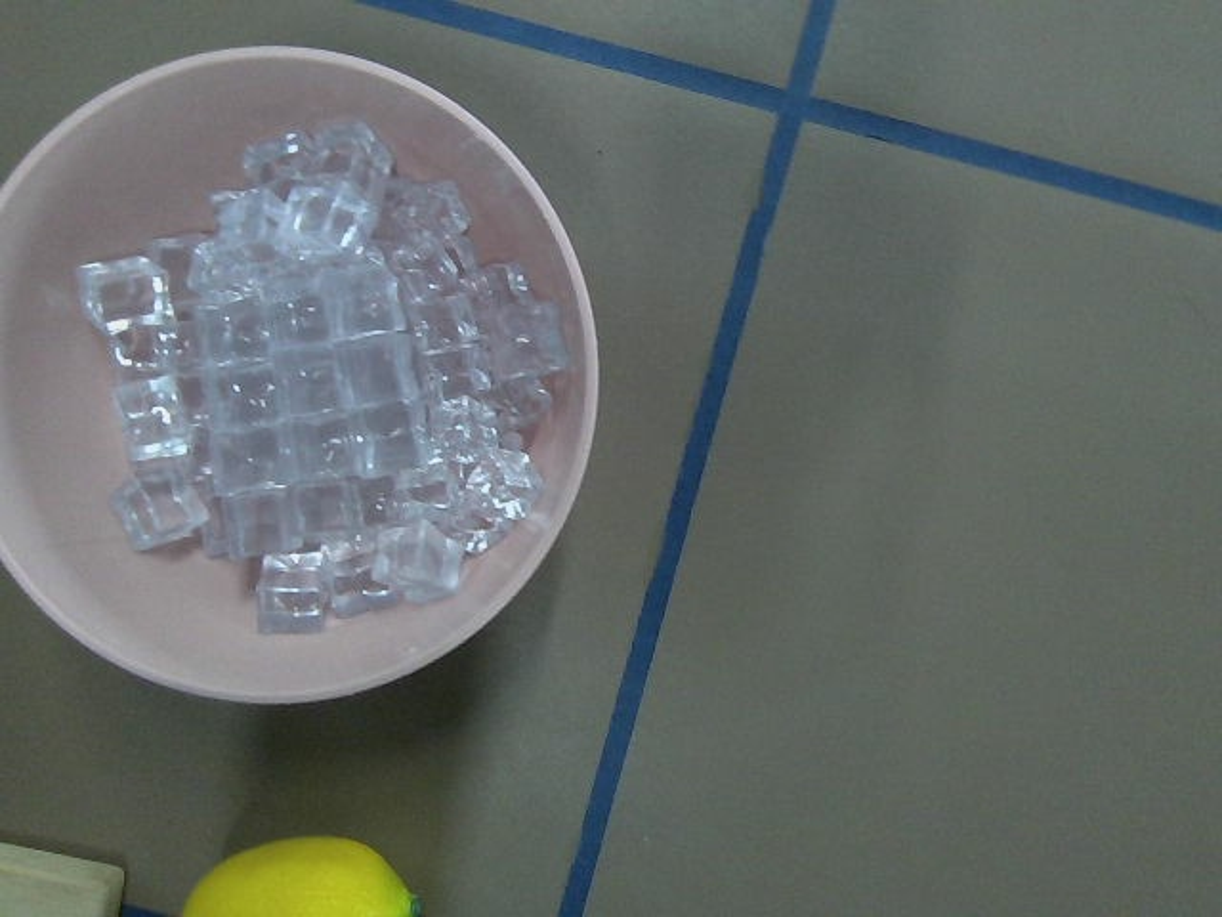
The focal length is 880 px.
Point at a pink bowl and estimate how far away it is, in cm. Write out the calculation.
Location: (125, 172)
Endpoints: (298, 48), (298, 700)
Apparent size = 700 - 48 = 652 px
Real size ≈ 19.9 cm
Depth = focal length * real size / apparent size = 880 * 19.9 / 652 = 26.9 cm
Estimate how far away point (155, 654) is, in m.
0.28
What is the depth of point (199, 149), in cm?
30.1
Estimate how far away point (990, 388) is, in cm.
36.3
